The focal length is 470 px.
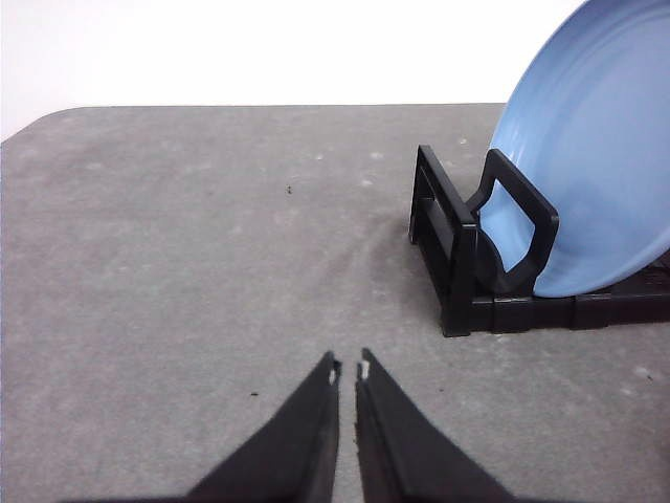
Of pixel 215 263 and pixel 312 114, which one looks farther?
pixel 312 114

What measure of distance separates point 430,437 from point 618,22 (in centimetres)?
32.0

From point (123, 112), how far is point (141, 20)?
125 millimetres

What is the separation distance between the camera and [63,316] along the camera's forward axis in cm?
31.1

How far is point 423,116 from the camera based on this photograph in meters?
0.661

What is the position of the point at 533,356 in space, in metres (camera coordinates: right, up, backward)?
(0.109, -0.062, -0.281)

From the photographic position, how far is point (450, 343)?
291mm

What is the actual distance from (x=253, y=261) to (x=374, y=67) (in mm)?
430

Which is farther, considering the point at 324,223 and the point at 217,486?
the point at 324,223

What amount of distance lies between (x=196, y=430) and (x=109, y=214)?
0.858ft

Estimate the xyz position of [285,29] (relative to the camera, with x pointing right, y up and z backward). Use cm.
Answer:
(-8.6, 30.1, -65.0)

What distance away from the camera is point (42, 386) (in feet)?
0.860

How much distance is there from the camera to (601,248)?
284 mm

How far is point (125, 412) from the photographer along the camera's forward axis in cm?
24.8

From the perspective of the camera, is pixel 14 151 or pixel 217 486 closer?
pixel 217 486

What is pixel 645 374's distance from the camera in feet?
0.885

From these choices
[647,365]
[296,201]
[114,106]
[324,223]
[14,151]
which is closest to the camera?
[647,365]

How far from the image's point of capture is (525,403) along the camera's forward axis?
0.253 meters

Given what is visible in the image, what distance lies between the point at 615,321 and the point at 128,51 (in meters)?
0.670

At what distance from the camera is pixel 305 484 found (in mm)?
70

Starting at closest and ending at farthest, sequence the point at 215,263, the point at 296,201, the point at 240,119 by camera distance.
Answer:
the point at 215,263 < the point at 296,201 < the point at 240,119

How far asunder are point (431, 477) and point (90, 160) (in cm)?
56.0

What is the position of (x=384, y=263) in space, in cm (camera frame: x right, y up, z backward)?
(2.8, -1.0, -36.2)
